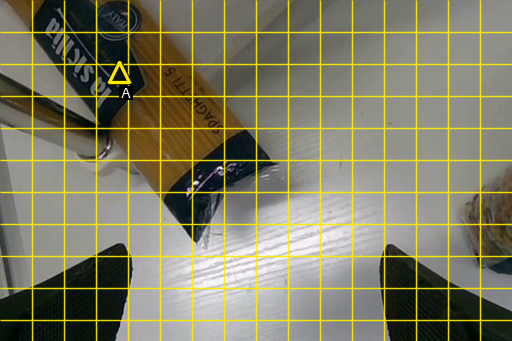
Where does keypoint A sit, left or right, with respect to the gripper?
left

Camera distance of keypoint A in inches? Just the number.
11.8

